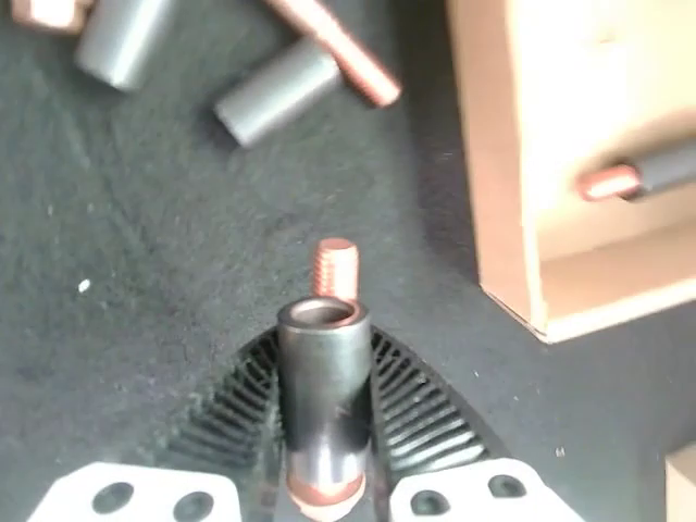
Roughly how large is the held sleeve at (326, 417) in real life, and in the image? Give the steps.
Physical size ≈ 3.9 cm
Endpoints: (323, 298), (328, 488)
Size in pixels = √((328 − 323)² + (488 − 298)²) = 190 px
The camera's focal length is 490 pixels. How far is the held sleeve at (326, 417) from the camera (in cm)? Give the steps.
Distance from the camera = focal length × physical size / size in pixels = 490 × 3.9 / 190 = 10.1 cm
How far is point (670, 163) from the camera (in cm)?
22.2
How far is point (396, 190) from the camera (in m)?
0.204
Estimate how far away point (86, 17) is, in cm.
15.0
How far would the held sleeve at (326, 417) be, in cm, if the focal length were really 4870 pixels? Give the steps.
Distance from the camera = focal length × physical size / size in pixels = 4870 × 3.9 / 190 = 100.0 cm
